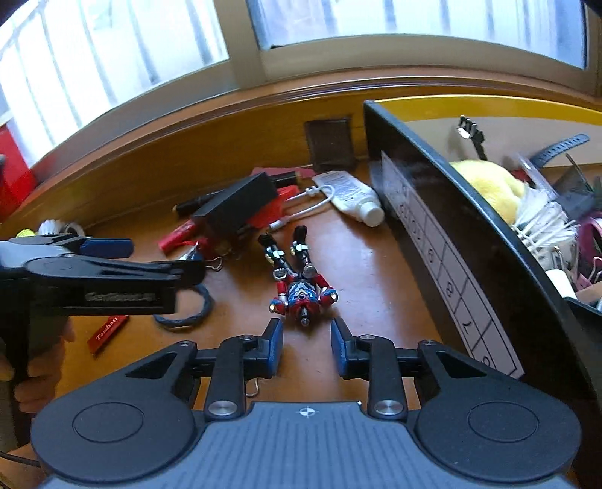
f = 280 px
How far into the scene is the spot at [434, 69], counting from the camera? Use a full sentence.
The camera is separated from the spot at [434, 69] by 29.1 cm.
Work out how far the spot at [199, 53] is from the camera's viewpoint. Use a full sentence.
In camera coordinates, the spot at [199, 53] has a depth of 39.4 cm.
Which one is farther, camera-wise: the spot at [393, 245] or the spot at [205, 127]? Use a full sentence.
Of the spot at [393, 245] and the spot at [205, 127], the more remote from the camera is the spot at [205, 127].
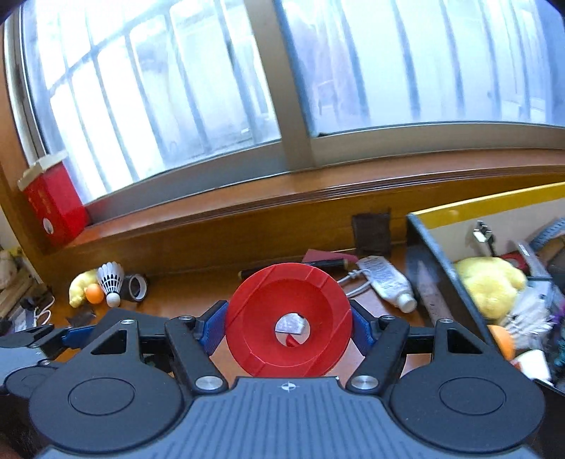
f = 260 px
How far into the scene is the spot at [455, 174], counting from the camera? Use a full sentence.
The camera is separated from the spot at [455, 174] by 30.4 cm.
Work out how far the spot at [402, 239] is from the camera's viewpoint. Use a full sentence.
In camera coordinates, the spot at [402, 239] has a depth of 34.9 cm.
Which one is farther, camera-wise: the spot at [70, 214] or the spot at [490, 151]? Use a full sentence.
Of the spot at [70, 214] and the spot at [490, 151], the more remote from the camera is the spot at [70, 214].
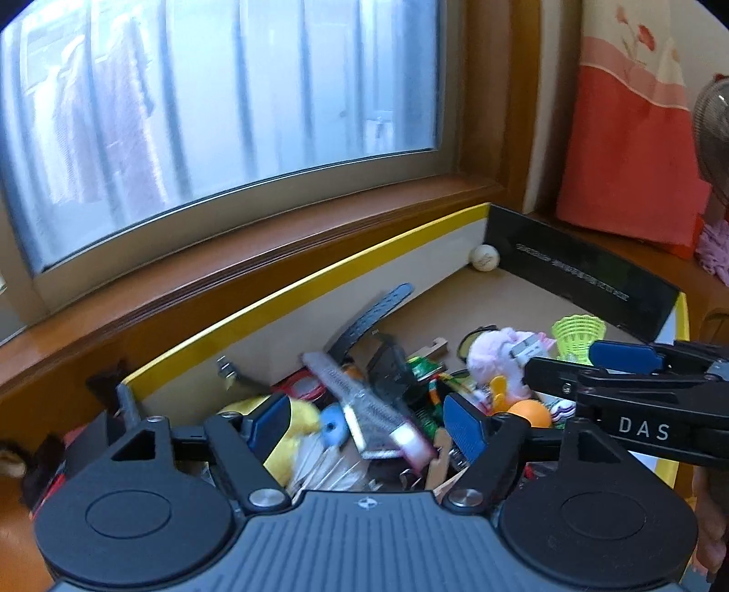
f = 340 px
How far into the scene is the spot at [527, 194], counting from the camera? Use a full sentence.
The camera is separated from the spot at [527, 194] by 63.0 cm.
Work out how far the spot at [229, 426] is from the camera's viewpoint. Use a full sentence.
In camera coordinates, the spot at [229, 426] has a depth of 8.9 cm.
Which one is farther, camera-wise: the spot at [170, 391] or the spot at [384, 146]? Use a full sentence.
Of the spot at [170, 391] and the spot at [384, 146], the more remote from the camera is the spot at [384, 146].
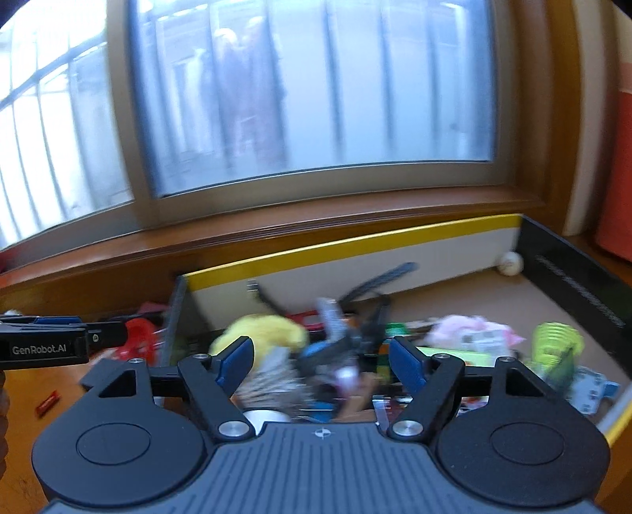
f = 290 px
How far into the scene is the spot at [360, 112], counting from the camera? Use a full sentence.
The camera is separated from the spot at [360, 112] by 55.6 cm.
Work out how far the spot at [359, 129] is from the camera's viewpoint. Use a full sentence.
In camera coordinates, the spot at [359, 129] has a depth of 57.6 cm.
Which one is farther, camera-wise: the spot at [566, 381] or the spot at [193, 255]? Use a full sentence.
Of the spot at [566, 381] and the spot at [193, 255], the more remote from the camera is the spot at [193, 255].
